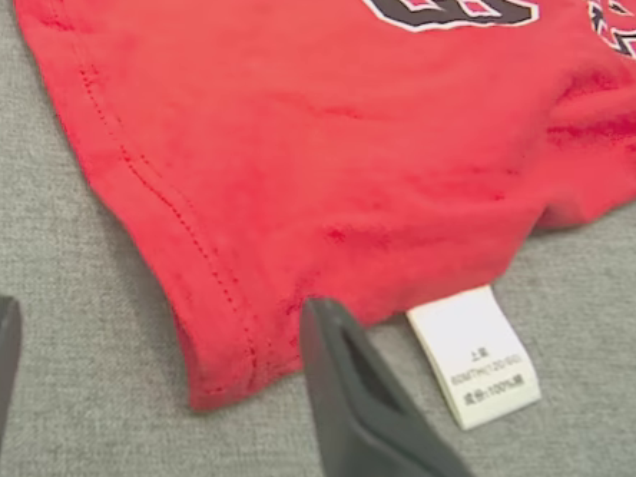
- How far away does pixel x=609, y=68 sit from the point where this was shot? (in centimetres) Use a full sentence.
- In this image, the depth of pixel x=609, y=68 is roughly 29.4 centimeters.
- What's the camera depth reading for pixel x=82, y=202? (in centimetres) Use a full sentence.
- The camera's distance to pixel x=82, y=202 comes out to 17.4 centimeters.
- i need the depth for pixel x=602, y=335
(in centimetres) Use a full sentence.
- Looking through the camera, pixel x=602, y=335 is about 21.3 centimeters away.
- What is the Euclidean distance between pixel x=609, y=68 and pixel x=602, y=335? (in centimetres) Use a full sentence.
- A string stretched from pixel x=609, y=68 to pixel x=602, y=335 would measure 12.4 centimeters.
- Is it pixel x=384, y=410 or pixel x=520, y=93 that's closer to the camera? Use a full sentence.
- Between pixel x=384, y=410 and pixel x=520, y=93, the lens is nearest to pixel x=384, y=410.
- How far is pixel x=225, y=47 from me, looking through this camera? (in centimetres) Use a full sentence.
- Pixel x=225, y=47 sits 23.8 centimeters from the camera.
